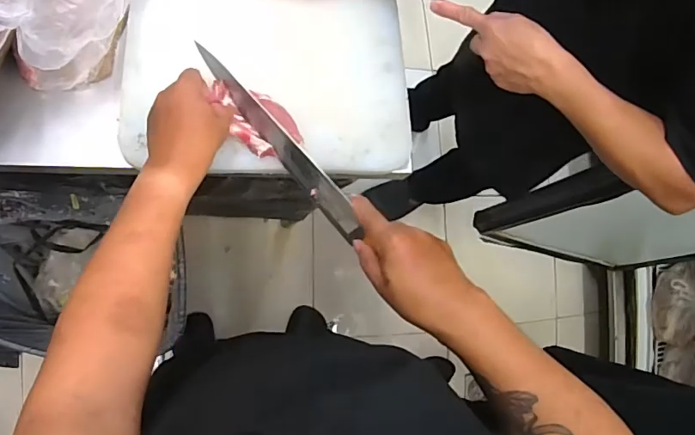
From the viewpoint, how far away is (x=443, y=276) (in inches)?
18.40

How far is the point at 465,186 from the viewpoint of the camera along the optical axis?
125.7 cm

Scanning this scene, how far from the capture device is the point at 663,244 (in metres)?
1.561

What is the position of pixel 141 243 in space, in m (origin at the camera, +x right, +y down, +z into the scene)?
(-0.166, 0.023, 0.407)

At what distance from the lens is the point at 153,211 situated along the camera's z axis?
1.382 feet

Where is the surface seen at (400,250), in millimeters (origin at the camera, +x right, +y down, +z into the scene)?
(49, 30, 481)

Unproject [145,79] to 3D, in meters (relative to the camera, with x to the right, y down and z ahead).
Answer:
(-0.232, -0.159, 0.563)

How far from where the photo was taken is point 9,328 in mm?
831

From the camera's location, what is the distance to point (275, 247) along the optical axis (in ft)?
4.699

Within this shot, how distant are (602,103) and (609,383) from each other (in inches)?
21.01

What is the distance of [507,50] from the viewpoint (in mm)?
554

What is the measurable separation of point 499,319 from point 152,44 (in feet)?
1.591

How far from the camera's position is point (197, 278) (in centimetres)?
140.0

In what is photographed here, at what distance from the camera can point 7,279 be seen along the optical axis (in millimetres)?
861
